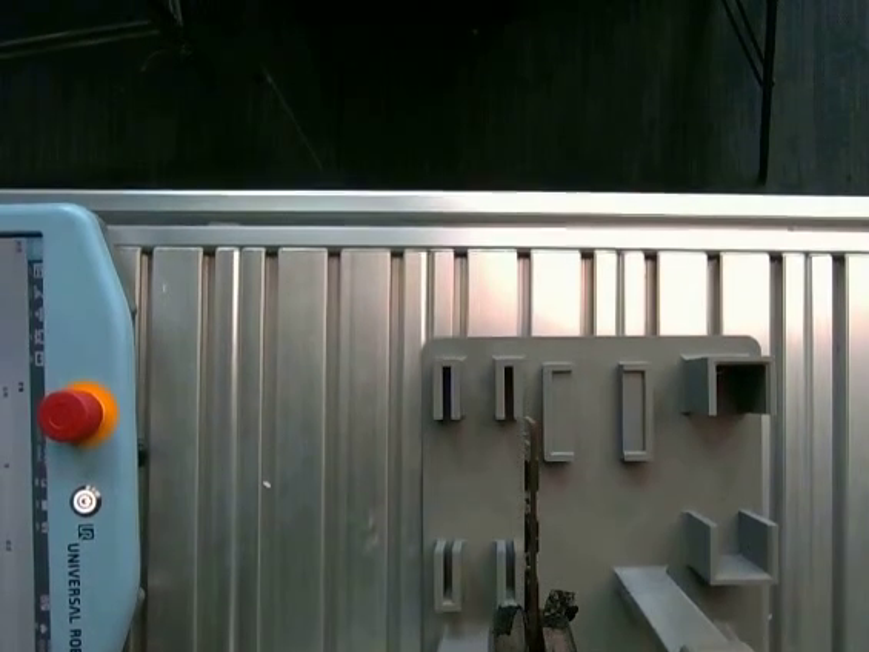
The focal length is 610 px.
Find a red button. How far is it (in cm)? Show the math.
Position in the image: (69, 414)
Edge pixels: (70, 389), (70, 442)
Apparent span = 442 - 389 = 53 px
Physical span: about 2.8 cm
Distance = focal length * physical span / apparent span = 610 * 2.8 / 53 = 32.2 cm
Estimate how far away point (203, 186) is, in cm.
117.9
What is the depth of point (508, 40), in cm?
118.3
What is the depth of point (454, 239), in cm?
37.7
